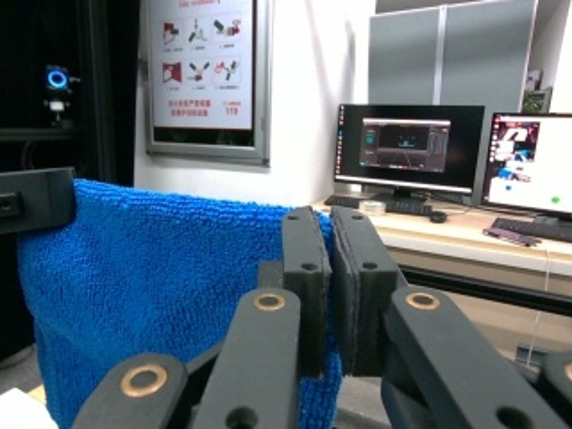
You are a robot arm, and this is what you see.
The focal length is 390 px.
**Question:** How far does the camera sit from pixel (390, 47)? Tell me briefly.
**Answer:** Maybe 181cm.

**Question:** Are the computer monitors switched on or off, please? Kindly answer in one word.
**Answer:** On

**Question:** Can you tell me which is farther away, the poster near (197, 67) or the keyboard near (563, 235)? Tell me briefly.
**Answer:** It's the poster.

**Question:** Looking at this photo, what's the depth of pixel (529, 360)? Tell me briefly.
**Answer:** About 123cm from the camera.

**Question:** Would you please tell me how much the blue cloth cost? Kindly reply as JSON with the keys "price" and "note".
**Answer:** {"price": null, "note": "The price can't be told from the photo."}

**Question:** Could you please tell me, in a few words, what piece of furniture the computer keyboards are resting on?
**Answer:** On a desk.

